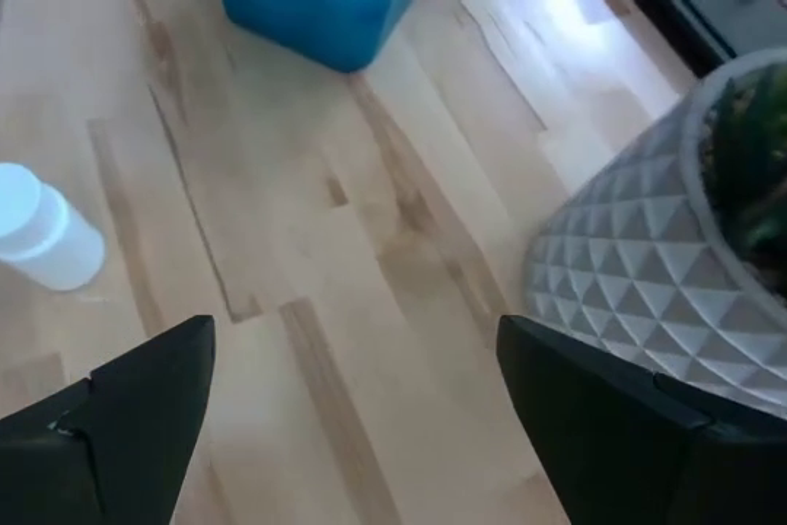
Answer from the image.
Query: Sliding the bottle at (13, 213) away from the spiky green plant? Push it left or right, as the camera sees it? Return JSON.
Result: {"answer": "left"}
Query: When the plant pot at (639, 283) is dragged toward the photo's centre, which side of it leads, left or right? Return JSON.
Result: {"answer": "left"}
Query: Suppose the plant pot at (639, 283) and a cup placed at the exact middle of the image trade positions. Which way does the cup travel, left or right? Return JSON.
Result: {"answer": "right"}
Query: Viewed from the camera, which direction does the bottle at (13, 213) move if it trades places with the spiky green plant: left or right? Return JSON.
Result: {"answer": "right"}
